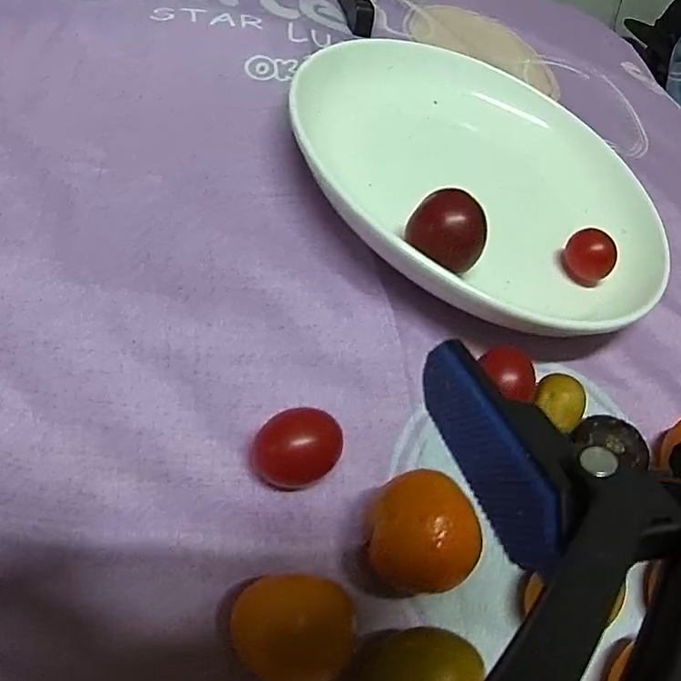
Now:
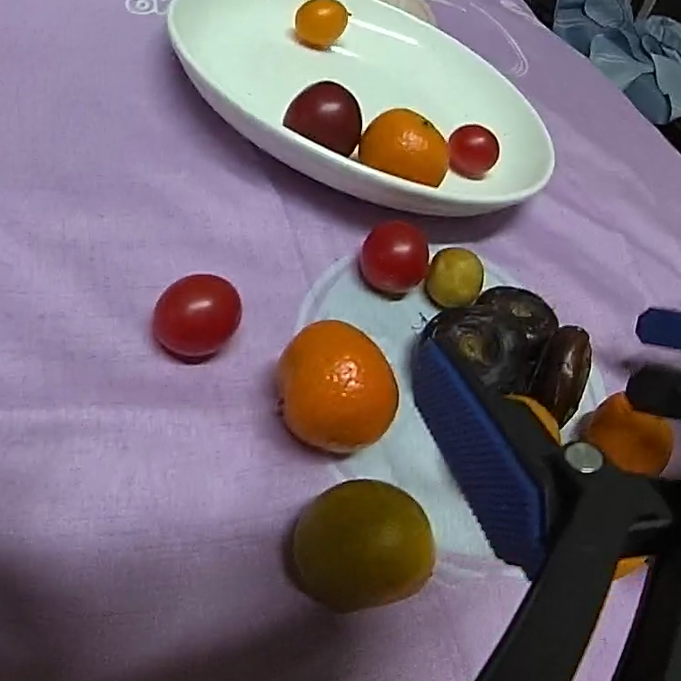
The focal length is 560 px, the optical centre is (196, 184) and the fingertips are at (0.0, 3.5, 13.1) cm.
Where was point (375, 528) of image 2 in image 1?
[433, 674]
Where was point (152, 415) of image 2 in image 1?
[240, 545]
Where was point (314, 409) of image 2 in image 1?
[400, 557]
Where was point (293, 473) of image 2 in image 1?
[368, 604]
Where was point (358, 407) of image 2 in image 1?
[442, 558]
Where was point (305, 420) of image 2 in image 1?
[389, 565]
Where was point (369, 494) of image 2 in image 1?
[436, 644]
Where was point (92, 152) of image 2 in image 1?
[205, 248]
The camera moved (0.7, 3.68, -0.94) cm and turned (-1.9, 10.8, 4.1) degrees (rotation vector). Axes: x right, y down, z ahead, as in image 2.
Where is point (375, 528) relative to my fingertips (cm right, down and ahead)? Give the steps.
Match in image 1: (433, 674)
Lens distortion: too large to triangulate
Depth ≈ 11.8 cm
Right of the camera ≈ 4.6 cm
Down from the camera ≈ 8.8 cm
From the fingertips = (right, down, depth) − fingertips = (4.6, 8.8, 11.8) − (0.0, 3.5, 13.1) = (4.6, 5.3, -1.3) cm
Would the fingertips close on that exact spot? no
